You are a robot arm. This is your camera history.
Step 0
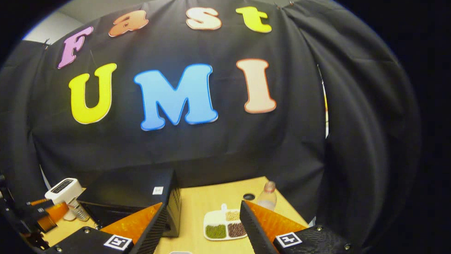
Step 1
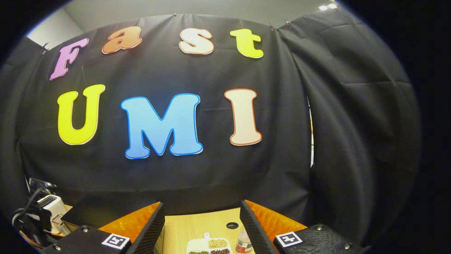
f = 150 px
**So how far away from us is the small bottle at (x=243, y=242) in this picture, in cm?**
28.8 cm.

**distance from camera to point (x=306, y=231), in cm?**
6.5 cm.

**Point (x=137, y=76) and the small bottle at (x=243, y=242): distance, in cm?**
81.2 cm.

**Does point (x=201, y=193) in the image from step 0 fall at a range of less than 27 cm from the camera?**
No.

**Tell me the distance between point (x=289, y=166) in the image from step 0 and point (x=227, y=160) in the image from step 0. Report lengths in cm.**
34.8 cm.

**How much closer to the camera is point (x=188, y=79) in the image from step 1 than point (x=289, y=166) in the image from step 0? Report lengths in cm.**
9.7 cm.

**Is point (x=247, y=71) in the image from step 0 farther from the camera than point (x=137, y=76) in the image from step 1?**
Yes.

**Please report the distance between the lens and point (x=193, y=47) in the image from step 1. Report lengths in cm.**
64.8 cm.

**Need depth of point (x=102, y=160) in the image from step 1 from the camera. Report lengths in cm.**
45.2 cm.

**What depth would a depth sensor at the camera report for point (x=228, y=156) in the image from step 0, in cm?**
66.0 cm.

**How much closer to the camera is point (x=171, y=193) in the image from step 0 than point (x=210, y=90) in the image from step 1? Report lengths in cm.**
26.9 cm.

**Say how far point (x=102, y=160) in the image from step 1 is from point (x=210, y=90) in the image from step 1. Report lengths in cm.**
60.2 cm.

